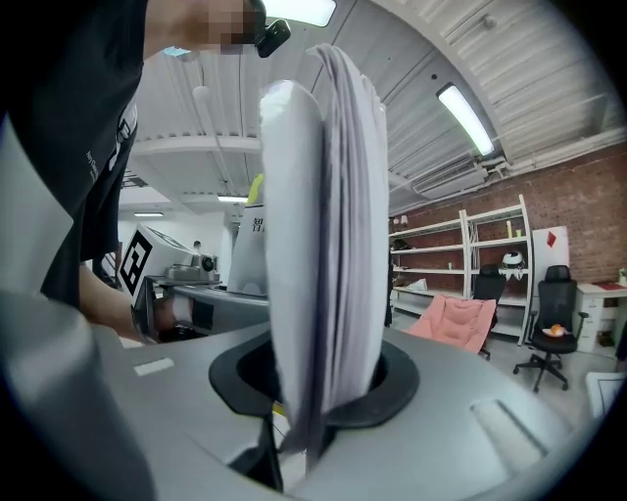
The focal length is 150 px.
Q1. Estimate depth: the spot at pixel x=436, y=221.
A1. About 2.79 m.

Q2. Could you work out the distance between the spot at pixel x=427, y=198 and the spot at pixel x=239, y=157?
A2. About 3.91 m.

Q3. Quick one: depth of the spot at pixel x=221, y=300?
A3. About 0.10 m.

Q4. depth check: the spot at pixel x=427, y=198 vs the spot at pixel x=414, y=151, which is farther
A4. The spot at pixel x=427, y=198.

Q5. Camera-to-spot at pixel x=239, y=157 range?
A5. About 2.05 m.

